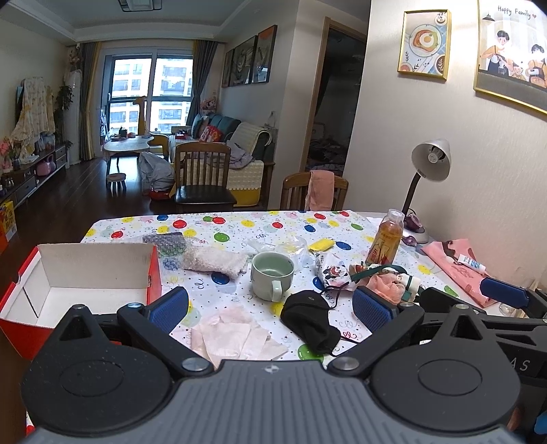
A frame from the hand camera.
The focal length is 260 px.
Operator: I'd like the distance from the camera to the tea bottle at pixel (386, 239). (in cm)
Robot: approximately 57.4 centimetres
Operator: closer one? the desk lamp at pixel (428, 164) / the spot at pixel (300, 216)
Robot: the desk lamp at pixel (428, 164)
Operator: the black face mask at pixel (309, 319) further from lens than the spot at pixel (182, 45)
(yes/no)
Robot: no
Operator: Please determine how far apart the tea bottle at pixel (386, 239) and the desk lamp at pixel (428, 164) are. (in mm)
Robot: approximately 364 millimetres
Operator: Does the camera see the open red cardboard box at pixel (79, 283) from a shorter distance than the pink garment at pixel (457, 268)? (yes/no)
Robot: yes
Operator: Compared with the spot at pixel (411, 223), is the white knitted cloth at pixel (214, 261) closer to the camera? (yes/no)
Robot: yes
